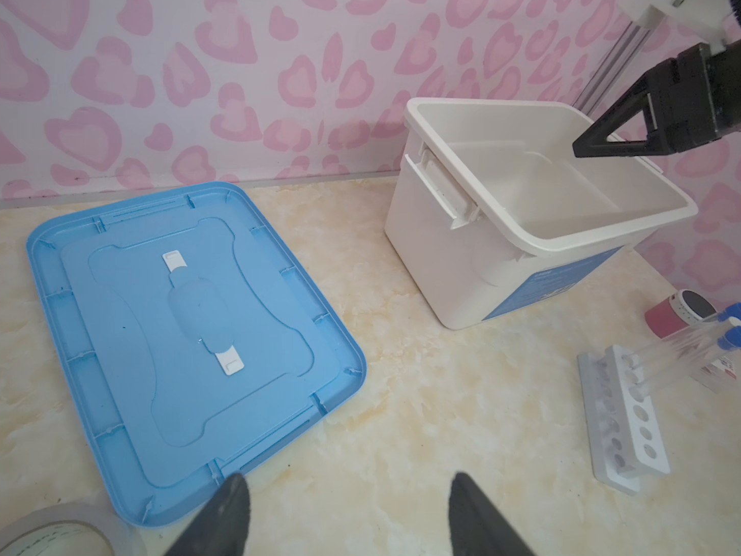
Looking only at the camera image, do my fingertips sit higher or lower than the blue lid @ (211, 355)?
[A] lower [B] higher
[A] lower
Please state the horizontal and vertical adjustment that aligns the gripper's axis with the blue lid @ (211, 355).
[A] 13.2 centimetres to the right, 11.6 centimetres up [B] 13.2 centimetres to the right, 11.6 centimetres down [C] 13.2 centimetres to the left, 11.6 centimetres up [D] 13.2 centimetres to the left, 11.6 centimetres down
[D] 13.2 centimetres to the left, 11.6 centimetres down
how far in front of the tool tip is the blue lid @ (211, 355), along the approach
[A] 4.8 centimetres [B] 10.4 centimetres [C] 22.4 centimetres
[C] 22.4 centimetres
